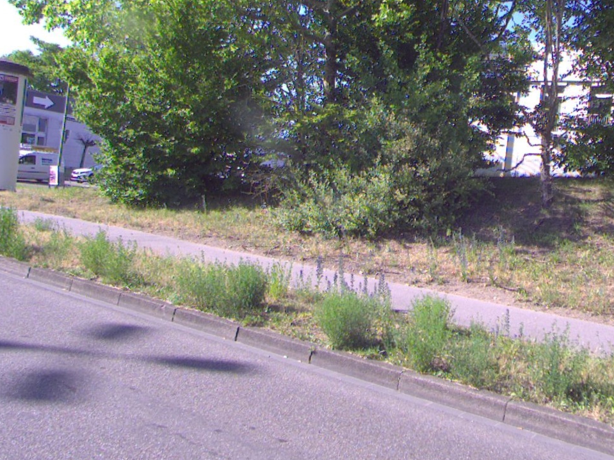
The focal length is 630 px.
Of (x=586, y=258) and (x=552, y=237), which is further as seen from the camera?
(x=552, y=237)

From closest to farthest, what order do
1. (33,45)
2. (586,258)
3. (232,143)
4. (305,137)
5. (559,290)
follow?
(559,290) → (586,258) → (305,137) → (232,143) → (33,45)

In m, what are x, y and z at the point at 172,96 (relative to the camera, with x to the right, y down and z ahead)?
(-3.07, -2.99, 15.31)

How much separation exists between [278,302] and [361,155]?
608 centimetres

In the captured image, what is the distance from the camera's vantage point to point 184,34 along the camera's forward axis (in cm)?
1579

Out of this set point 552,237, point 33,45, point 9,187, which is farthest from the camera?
point 33,45

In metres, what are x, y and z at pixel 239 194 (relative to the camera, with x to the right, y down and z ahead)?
(-1.69, -0.88, 16.65)

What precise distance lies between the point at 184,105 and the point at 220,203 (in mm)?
2507

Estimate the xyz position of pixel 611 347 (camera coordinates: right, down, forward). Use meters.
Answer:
(3.08, 1.16, 6.05)

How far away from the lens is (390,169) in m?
12.3

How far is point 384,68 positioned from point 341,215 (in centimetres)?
336

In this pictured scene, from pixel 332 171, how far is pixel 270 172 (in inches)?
141

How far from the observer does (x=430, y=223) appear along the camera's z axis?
12484 millimetres

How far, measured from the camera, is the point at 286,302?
802cm

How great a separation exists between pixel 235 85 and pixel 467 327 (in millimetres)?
10408

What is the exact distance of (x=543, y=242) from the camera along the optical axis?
442 inches

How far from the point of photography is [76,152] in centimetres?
5961

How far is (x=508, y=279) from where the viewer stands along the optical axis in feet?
33.0

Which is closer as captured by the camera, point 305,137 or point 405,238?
point 405,238

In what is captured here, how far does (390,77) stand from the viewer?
13733mm

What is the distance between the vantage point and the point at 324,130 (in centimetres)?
1321

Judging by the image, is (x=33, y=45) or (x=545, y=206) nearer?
(x=545, y=206)

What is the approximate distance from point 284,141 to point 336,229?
2.32 meters
